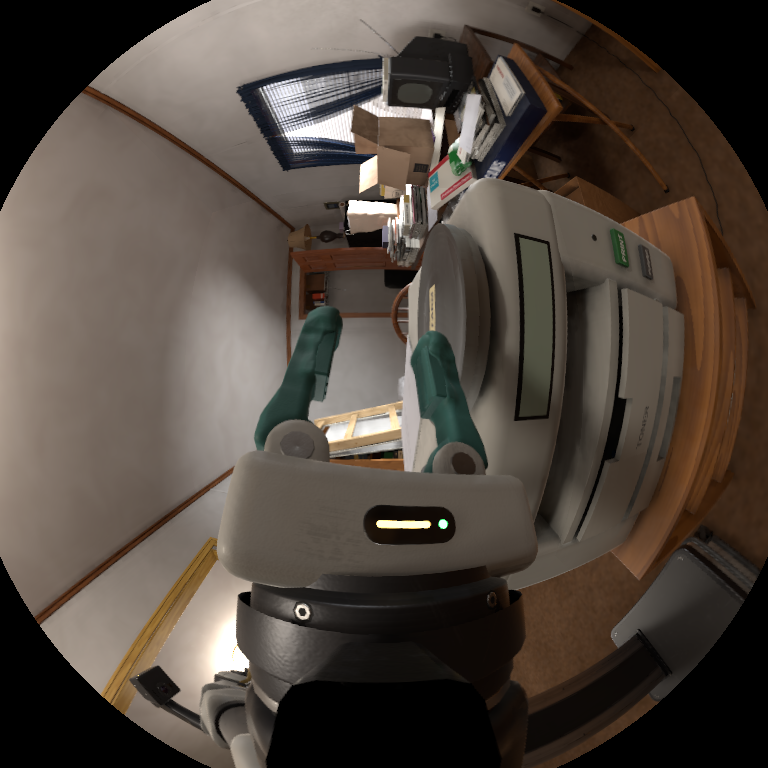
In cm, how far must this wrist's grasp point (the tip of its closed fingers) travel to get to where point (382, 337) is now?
326.4

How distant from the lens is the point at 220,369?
6.591ft

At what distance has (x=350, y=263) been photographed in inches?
115.19

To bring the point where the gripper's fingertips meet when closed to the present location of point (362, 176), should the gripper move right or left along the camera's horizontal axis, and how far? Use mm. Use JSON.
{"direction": "left", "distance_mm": 133}

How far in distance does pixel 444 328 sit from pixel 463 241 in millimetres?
65

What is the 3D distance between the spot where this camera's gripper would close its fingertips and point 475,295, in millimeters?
62

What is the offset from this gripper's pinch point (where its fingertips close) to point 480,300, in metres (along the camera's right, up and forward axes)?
(0.058, 0.026, 0.012)

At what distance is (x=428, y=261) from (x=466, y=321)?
132mm

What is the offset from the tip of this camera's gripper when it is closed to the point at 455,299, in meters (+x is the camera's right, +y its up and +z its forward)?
(0.049, 0.033, 0.033)

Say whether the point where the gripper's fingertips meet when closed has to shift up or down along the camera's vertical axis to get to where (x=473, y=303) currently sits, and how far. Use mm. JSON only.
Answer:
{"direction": "up", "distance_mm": 23}

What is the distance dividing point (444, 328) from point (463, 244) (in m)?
0.063

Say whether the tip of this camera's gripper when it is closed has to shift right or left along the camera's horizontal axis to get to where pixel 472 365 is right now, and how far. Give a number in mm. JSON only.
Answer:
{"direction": "right", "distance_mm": 54}

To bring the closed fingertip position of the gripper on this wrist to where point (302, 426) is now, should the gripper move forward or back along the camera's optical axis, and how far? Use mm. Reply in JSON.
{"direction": "back", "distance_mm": 53}

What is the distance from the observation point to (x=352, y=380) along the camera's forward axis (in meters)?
3.414

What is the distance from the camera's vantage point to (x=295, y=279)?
3.168 meters

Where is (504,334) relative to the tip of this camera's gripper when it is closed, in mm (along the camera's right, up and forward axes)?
(78, 9, 24)

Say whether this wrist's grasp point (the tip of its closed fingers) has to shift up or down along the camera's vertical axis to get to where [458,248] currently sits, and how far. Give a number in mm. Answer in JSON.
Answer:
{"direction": "up", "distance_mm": 61}

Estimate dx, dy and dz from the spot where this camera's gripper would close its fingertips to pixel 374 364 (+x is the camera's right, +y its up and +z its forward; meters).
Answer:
(-0.124, 0.239, 3.265)

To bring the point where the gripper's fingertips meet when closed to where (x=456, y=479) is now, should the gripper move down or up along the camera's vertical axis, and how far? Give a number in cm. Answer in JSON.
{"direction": "down", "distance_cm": 4.4}

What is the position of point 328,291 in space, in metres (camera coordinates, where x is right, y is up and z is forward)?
(-0.869, 1.449, 3.733)
